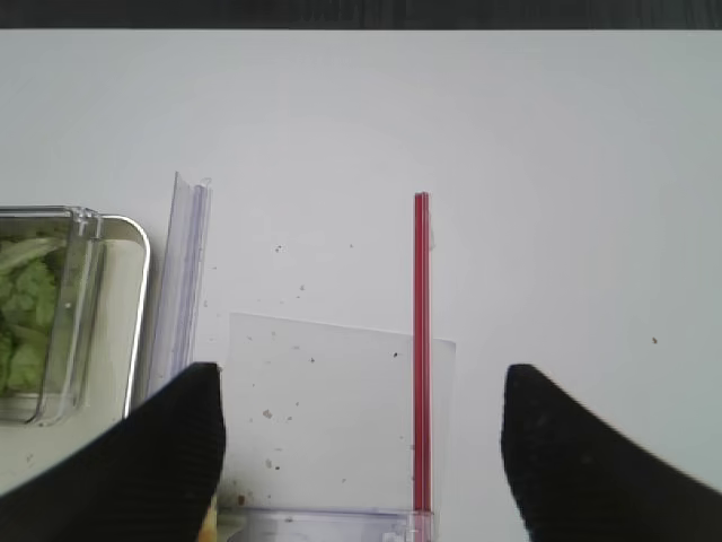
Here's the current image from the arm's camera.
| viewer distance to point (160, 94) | 436 mm |
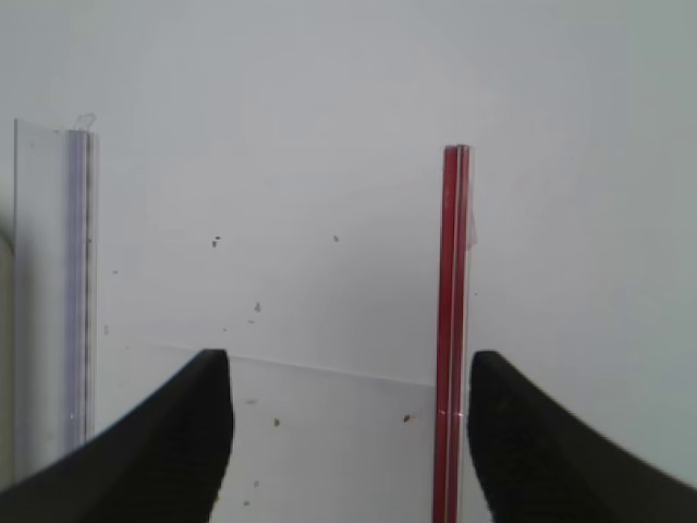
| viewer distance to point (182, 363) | 237 mm |
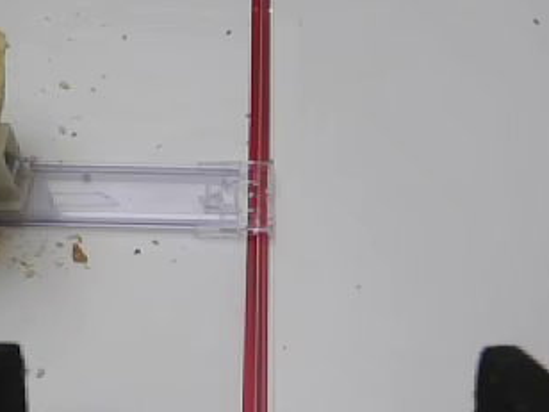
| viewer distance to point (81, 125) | 432 mm |
